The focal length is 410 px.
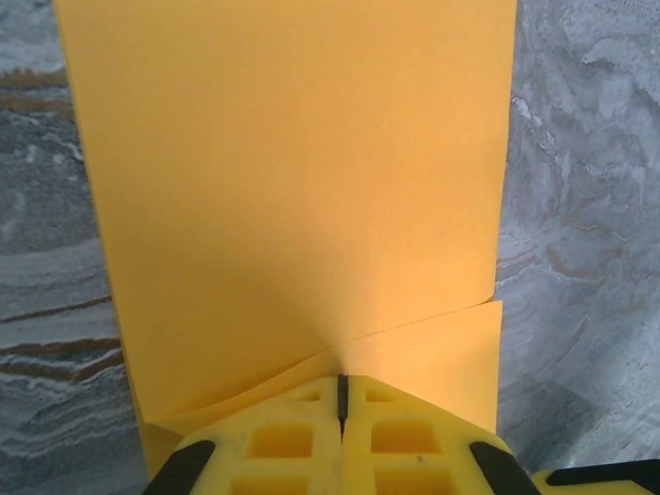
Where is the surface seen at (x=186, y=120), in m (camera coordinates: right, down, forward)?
(-0.024, -0.021, 0.065)

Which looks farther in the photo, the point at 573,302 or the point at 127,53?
the point at 573,302

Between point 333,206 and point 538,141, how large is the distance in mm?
76

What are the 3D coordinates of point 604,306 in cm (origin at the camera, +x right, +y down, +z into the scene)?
(11.5, 2.5, 17.1)

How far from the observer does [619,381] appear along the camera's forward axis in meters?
0.197

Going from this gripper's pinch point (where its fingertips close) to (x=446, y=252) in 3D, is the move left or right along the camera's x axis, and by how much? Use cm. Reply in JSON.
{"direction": "right", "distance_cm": 2.8}

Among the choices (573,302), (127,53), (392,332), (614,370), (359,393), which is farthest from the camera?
(614,370)

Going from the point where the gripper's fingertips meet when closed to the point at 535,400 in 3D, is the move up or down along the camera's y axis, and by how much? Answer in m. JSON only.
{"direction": "down", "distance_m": 0.023}

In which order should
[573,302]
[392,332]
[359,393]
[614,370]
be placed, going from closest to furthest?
[359,393] → [392,332] → [573,302] → [614,370]

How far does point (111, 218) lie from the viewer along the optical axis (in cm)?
6.2

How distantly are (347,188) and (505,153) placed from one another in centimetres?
5.5

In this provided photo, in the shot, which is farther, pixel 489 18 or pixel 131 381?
pixel 489 18

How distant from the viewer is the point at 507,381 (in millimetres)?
137

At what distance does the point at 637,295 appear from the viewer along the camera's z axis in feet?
0.624

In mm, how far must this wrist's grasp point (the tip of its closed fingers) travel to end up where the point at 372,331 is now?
17

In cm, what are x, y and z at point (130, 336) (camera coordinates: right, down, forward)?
(-3.4, 1.5, 6.6)

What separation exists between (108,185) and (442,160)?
0.073m

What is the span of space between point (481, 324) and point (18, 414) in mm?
110

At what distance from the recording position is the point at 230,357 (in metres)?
0.077

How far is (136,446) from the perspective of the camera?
7.0 cm

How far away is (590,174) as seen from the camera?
0.143 meters

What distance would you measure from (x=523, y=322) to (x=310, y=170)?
0.318ft

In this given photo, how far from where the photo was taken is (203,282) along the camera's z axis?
72mm

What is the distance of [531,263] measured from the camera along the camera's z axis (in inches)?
5.18

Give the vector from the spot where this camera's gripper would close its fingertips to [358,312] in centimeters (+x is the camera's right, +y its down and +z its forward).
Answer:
(0.4, -2.0, 0.0)

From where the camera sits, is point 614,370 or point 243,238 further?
point 614,370
